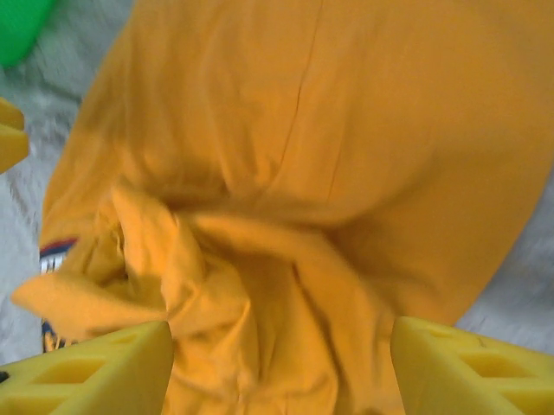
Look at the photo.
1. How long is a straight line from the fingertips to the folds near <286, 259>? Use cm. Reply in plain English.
It's 14.4 centimeters.
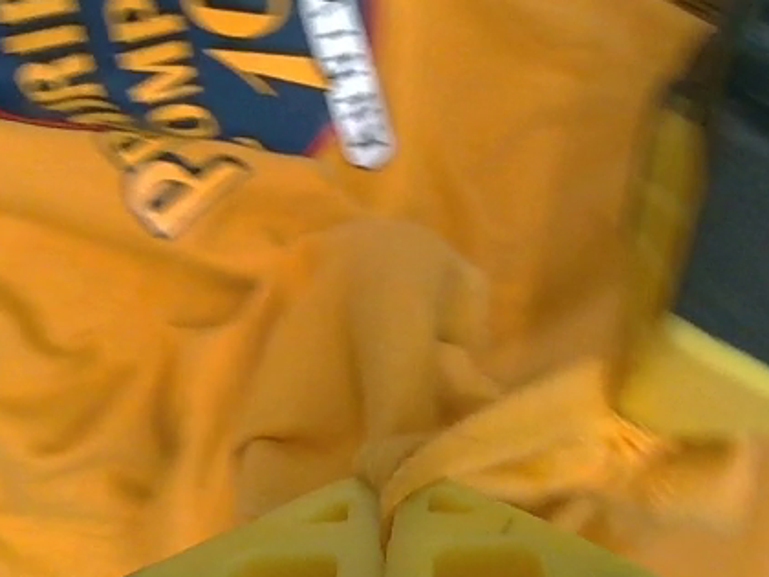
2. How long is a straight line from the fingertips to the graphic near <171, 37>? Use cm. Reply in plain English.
It's 20.2 centimeters.
